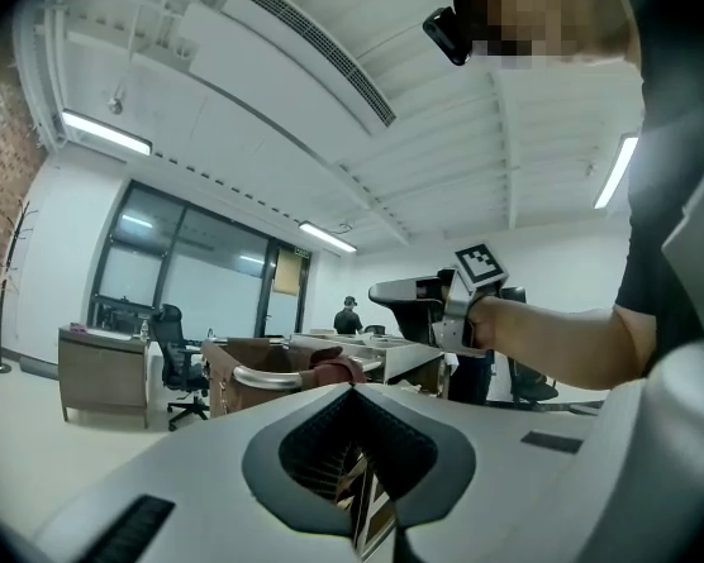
The chrome cart rail at (262, 377) and the spot at pixel (393, 170): how much farther off is the second one?
a) 1.95 m
b) 2.79 m
Answer: a
Tell me: the cloth at (332, 367) or the spot at pixel (264, 277), which is nearer the camera?
a) the spot at pixel (264, 277)
b) the cloth at (332, 367)
Answer: b
The spot at pixel (375, 323) and the spot at pixel (217, 148): which is further from the camera?
a) the spot at pixel (375, 323)
b) the spot at pixel (217, 148)
Answer: a
I want to know how far the spot at pixel (476, 262) is from the camera.
a) 0.22 m
b) 0.42 m
Answer: a
Distance of the spot at pixel (486, 192) from the lens?
a) 2.25 m
b) 1.34 m
Answer: a
Kindly provide the distance between the spot at pixel (217, 148) and the spot at pixel (375, 323).
a) 0.93 m
b) 3.85 m
c) 1.90 m
d) 7.84 m
Answer: b
Does the spot at pixel (390, 213) fall at a range of less than 4 m from the camera?
a) No
b) Yes
Answer: b
